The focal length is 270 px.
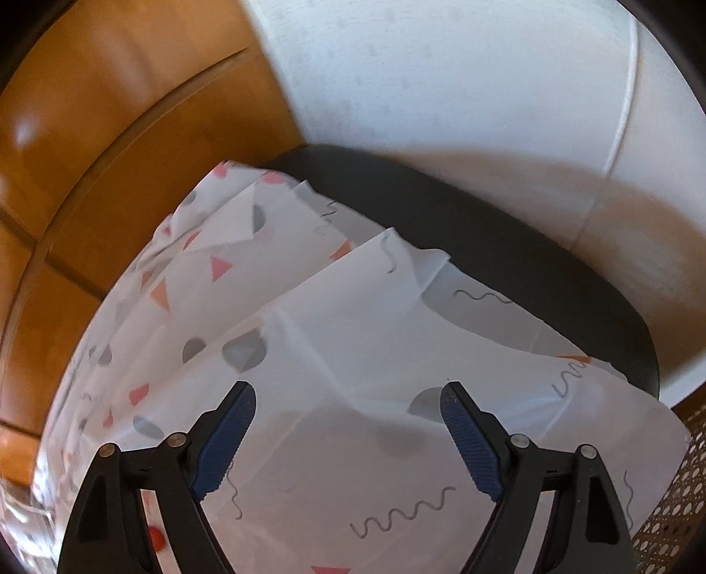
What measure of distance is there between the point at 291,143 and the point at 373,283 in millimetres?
350

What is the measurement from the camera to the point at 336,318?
0.488ft

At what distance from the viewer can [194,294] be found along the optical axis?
0.236 meters

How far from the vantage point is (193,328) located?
0.748 ft

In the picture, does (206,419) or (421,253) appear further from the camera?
(421,253)

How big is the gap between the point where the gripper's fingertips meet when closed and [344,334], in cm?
2.9

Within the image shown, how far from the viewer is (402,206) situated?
0.794 ft

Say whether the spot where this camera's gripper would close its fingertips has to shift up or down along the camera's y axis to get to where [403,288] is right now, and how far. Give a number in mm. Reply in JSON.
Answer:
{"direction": "up", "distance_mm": 49}

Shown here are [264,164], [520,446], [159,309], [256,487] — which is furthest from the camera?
[264,164]

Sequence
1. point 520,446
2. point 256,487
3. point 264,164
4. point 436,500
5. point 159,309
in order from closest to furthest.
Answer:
point 520,446 → point 436,500 → point 256,487 → point 159,309 → point 264,164

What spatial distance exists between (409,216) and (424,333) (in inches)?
4.55

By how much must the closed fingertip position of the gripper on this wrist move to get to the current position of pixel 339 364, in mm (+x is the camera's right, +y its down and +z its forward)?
(-6, -6, 14)

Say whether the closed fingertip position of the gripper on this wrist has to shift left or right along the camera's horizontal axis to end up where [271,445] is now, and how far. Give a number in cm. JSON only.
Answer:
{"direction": "left", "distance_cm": 5.4}

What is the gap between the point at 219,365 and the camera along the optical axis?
150 millimetres

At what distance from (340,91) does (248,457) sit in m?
0.387

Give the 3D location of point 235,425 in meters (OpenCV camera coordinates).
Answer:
(-0.042, 0.044, 0.089)

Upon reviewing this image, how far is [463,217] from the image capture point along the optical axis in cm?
22.2

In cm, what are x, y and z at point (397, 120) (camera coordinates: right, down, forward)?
(5.5, -20.5, 24.2)

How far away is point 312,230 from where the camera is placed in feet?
0.803

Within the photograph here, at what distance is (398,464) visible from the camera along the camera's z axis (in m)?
0.145

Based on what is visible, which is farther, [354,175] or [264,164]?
[264,164]

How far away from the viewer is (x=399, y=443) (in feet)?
0.492

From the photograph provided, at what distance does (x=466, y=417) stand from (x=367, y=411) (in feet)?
0.256

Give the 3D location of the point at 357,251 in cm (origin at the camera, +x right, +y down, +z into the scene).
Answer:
(0.6, -3.5, 16.1)

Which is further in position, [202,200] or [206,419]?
[202,200]

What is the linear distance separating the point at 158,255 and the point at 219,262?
108 mm

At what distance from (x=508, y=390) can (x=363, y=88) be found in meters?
0.316
